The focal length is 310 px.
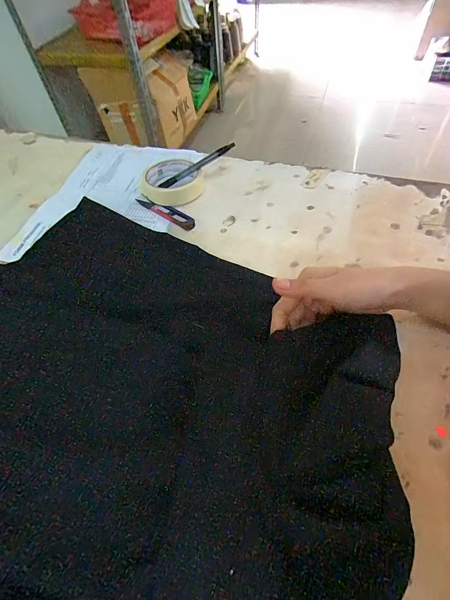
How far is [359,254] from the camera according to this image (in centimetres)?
38.7

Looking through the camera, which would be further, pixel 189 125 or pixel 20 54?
pixel 189 125

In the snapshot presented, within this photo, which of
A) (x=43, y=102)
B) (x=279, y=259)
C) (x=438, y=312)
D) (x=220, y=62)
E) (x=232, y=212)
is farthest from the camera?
(x=220, y=62)

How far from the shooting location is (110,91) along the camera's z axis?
1368mm

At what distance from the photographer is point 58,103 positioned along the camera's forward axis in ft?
4.64

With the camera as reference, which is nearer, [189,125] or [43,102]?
[43,102]

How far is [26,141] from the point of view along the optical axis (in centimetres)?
61.0

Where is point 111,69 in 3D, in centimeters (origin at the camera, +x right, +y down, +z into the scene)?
(-47.1, -95.5, 128.7)

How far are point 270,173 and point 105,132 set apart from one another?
1381 millimetres

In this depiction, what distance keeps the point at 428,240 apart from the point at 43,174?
62.4 centimetres

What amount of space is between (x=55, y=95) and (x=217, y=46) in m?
1.27

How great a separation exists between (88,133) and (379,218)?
1.58m

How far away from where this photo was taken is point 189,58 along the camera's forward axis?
183.4cm

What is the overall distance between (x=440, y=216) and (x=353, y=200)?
111 mm

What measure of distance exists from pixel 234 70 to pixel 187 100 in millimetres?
988

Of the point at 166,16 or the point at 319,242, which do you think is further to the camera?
the point at 166,16

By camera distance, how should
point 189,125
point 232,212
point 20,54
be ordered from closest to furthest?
point 232,212, point 20,54, point 189,125

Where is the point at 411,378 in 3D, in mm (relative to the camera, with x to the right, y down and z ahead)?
(181, 76, 301)

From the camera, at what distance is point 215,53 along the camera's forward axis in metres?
2.07

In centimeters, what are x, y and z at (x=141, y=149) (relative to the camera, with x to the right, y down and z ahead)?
(-14.9, -27.0, 55.8)

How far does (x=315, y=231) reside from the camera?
414 millimetres

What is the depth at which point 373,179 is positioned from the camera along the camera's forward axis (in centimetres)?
46.6

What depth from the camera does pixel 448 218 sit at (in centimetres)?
41.1
